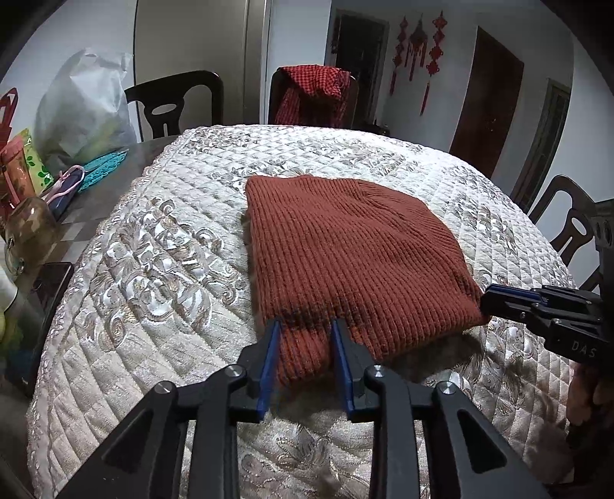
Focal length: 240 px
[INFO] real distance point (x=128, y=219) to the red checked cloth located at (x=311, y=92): 89 cm
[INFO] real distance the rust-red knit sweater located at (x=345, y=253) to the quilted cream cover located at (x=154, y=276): 16 cm
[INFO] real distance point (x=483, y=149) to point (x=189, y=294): 317 cm
